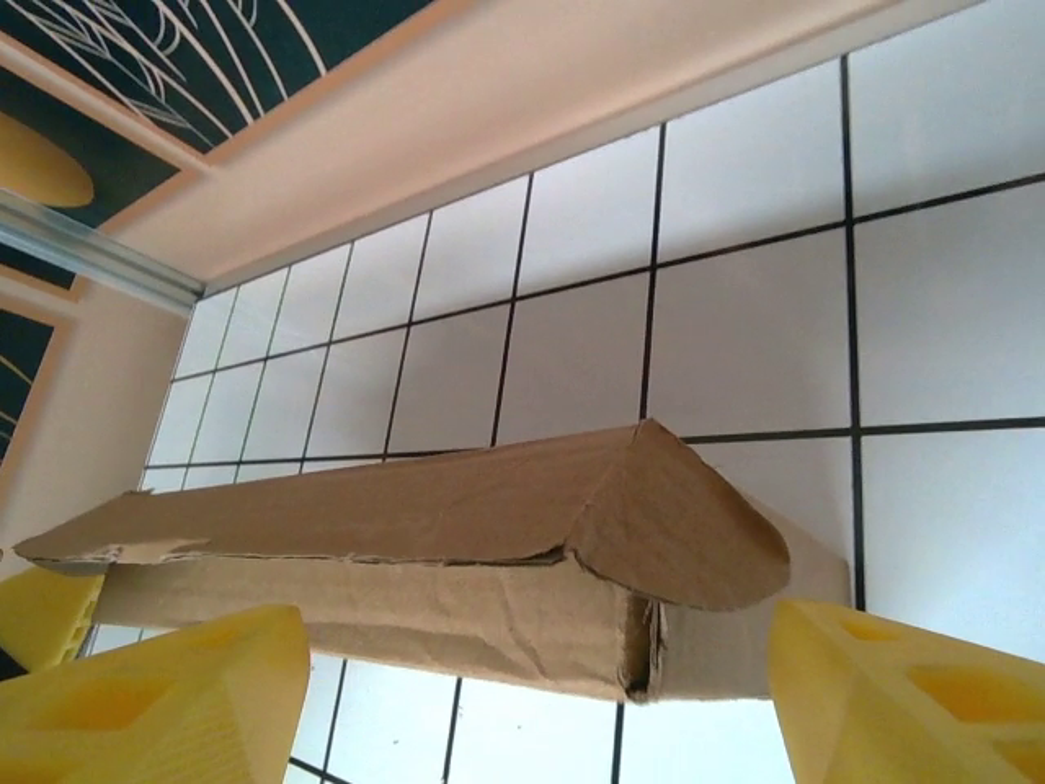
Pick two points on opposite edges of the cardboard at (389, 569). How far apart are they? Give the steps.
True span ~ 32.1 cm
Edge pixels: (106, 580), (832, 554)
Span in pixels = sqrt((832 - 106)**2 + (580 - 554)**2) = 726 px
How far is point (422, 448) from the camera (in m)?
0.427
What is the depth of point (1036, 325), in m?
0.238
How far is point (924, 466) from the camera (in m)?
0.246
